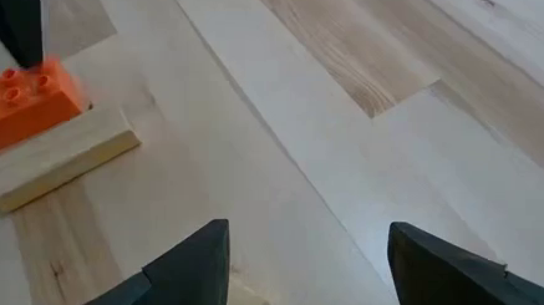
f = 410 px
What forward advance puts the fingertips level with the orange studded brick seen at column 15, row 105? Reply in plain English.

The forward distance from the fingertips along the gripper's pointing direction to the orange studded brick seen at column 15, row 105 is 11.0 cm.

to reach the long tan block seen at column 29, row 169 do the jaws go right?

No.

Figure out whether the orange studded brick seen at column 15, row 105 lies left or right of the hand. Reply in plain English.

Horizontally, the orange studded brick seen at column 15, row 105 is offset from the gripper to the left.

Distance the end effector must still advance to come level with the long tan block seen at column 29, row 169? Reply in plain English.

The remaining forward travel before the fingers are even with the long tan block seen at column 29, row 169 is 8.5 cm.

